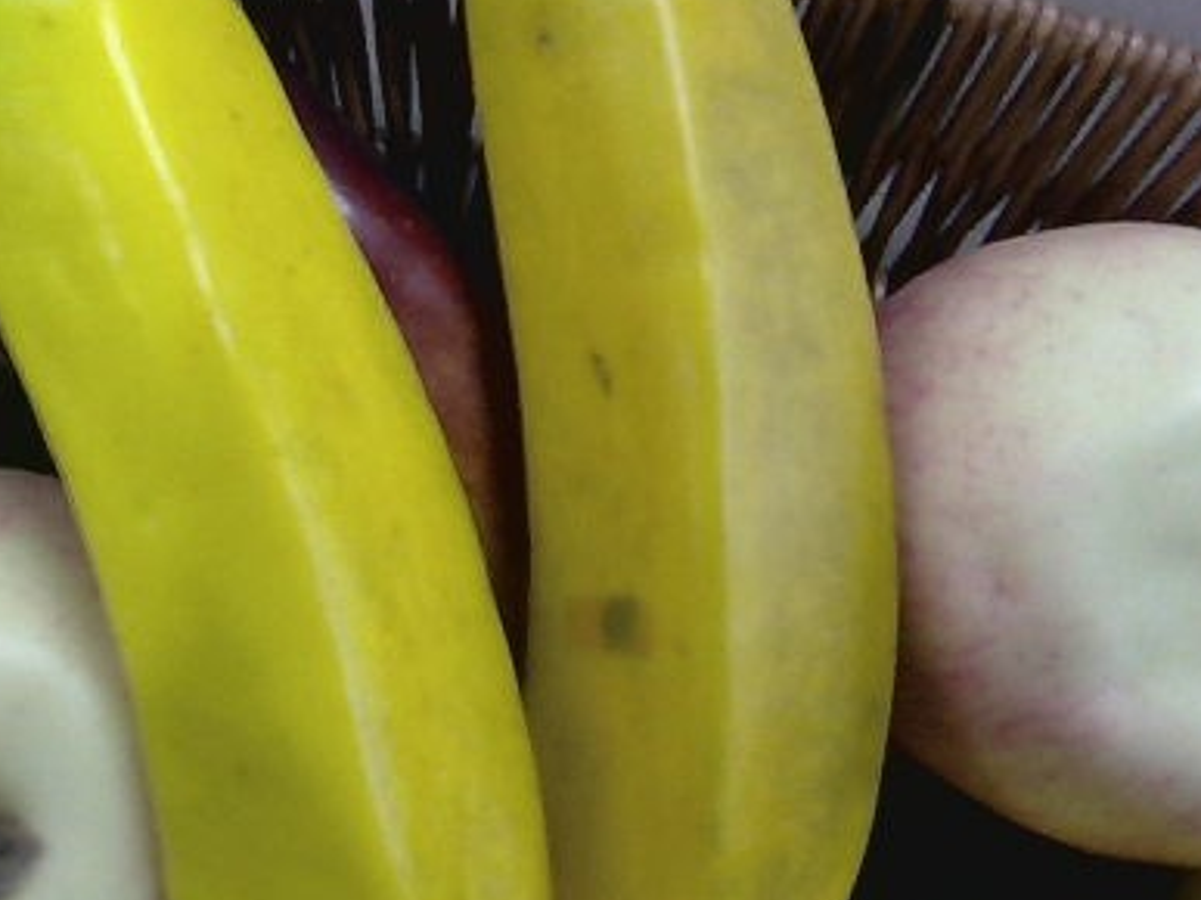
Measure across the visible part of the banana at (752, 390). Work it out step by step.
True size ≈ 3.7 cm
Edges: (521, 409), (880, 380)
Size in the image = √((880 - 521)² + (409 - 380)²) = 360 px
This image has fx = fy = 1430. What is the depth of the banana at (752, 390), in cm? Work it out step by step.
Depth = focal length · true size / size in the image = 1430 · 3.7 / 360 = 14.7 cm
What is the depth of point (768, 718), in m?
0.13
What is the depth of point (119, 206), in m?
0.13
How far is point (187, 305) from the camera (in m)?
0.13
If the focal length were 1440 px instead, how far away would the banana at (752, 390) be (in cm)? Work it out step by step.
Depth = focal length · true size / size in the image = 1440 · 3.7 / 360 = 14.8 cm
